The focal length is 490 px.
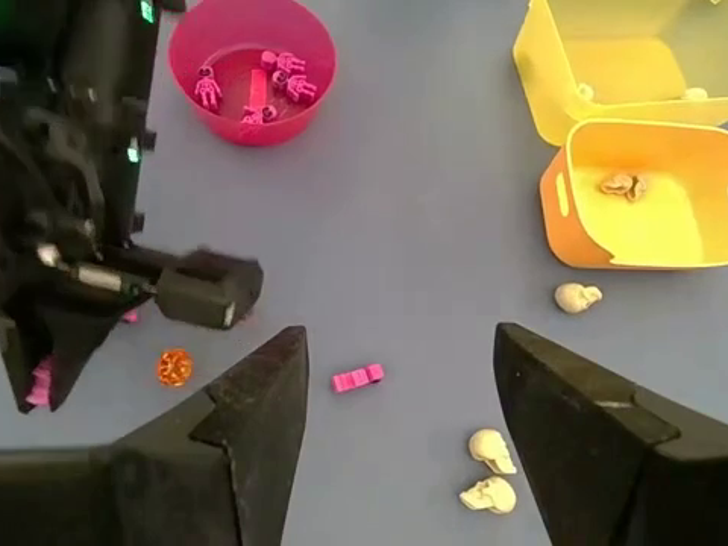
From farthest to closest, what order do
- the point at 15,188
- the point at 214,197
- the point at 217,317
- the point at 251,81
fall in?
the point at 251,81, the point at 214,197, the point at 217,317, the point at 15,188

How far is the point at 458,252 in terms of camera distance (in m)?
0.372

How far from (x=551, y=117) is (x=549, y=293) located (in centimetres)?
14.2

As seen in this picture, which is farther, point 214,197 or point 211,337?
point 214,197

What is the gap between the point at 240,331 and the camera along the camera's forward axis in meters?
0.327

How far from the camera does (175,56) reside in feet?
1.128

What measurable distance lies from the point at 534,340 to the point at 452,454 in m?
0.256

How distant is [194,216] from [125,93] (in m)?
0.157

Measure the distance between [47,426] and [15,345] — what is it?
0.331 ft

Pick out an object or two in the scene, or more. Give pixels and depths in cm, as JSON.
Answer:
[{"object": "yellow-green plastic tray", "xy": [651, 61], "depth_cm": 46.6}, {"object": "round orange pumpkin bead", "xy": [175, 366], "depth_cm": 30.4}, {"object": "smaller orange handled tray", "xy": [663, 193], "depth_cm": 41.7}, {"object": "round pink bowl", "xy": [251, 69], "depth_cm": 38.6}]

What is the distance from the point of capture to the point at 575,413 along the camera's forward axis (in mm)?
75

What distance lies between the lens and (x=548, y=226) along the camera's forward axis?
380 mm

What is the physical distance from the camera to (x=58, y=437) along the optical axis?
11.40 inches

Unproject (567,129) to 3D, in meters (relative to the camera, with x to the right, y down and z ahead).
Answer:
(0.159, -0.112, 0.385)

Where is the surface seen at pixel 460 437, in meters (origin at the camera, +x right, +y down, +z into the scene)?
(0.064, 0.110, 0.331)

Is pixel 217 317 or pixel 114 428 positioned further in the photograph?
pixel 114 428

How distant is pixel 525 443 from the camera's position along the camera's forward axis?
3.62 inches

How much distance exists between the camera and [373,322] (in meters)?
0.344
